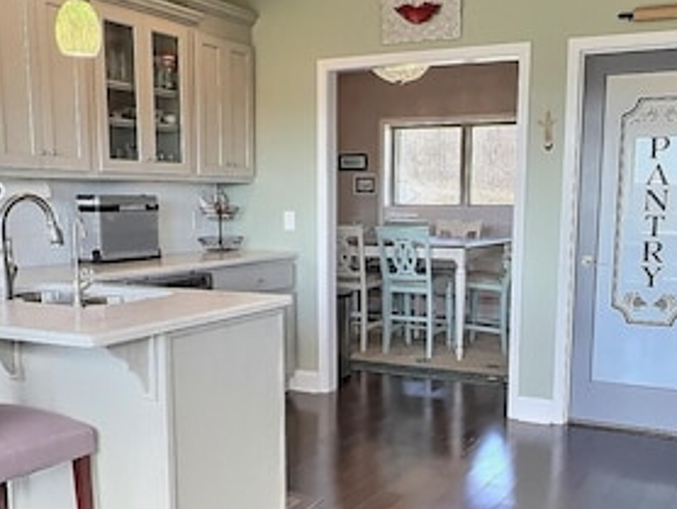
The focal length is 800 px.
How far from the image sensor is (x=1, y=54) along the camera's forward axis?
3757 millimetres

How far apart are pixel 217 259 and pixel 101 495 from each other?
93.7 inches

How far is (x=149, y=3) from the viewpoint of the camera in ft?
14.9

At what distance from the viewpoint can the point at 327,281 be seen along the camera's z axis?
17.2 ft

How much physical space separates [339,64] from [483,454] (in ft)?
8.39

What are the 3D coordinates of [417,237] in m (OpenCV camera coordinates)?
(0.60, -0.12, 6.08)

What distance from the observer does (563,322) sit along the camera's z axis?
175 inches

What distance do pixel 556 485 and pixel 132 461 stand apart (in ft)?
6.37

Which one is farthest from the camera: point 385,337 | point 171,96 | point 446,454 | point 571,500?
point 385,337

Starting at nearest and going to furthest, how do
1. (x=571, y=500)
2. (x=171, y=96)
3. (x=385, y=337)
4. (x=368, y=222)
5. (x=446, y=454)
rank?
1. (x=571, y=500)
2. (x=446, y=454)
3. (x=171, y=96)
4. (x=385, y=337)
5. (x=368, y=222)

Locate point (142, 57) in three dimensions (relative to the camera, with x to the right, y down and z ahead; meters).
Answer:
(-1.07, -1.07, 4.56)

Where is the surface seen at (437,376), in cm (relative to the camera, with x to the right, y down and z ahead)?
(70, 86, 559)

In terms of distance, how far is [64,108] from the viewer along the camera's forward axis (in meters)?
4.11

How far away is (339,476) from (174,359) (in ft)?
5.02

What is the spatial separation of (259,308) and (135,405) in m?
0.50

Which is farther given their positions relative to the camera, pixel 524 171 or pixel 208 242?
pixel 208 242

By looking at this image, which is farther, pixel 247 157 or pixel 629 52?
pixel 247 157

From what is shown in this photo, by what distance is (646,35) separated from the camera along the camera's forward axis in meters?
4.15

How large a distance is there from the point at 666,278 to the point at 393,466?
1779 mm

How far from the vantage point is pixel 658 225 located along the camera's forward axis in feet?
13.8

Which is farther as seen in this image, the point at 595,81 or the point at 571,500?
the point at 595,81

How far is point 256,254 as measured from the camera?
16.8 feet

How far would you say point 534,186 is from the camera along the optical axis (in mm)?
4494
